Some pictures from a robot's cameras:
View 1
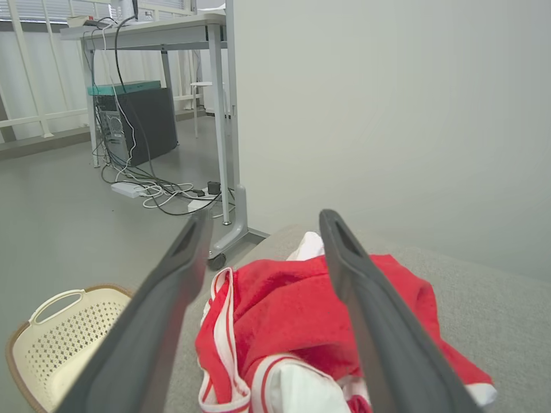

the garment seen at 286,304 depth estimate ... 22.9 cm
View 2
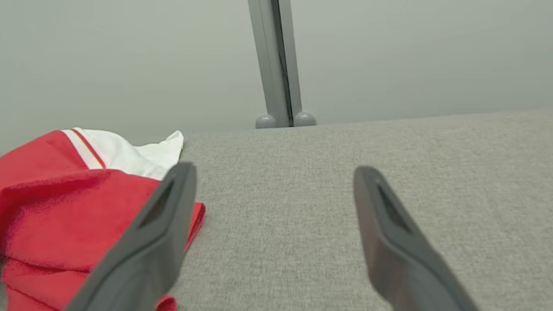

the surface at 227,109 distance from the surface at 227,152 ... 35.0 cm
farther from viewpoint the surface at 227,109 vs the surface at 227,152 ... the surface at 227,109
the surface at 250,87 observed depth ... 69.2 cm
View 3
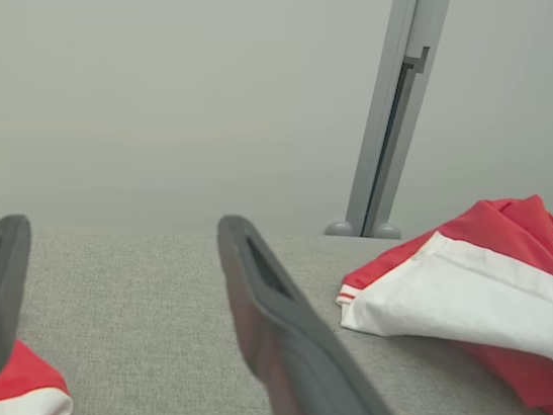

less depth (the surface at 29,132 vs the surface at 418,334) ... the surface at 418,334
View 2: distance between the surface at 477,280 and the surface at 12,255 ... 27.3 cm
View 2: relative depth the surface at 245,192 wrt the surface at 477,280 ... 9.9 cm
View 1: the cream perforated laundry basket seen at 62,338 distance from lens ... 64.0 cm
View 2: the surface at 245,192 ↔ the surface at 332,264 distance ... 10.2 cm
